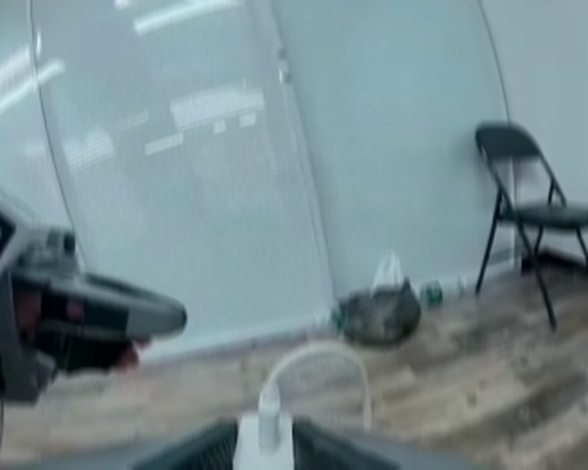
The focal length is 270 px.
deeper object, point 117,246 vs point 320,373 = point 117,246
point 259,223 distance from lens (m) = 1.189
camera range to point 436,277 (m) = 1.334
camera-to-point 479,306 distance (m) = 1.139
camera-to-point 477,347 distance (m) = 0.864
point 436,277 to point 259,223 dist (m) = 0.948
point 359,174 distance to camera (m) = 1.218
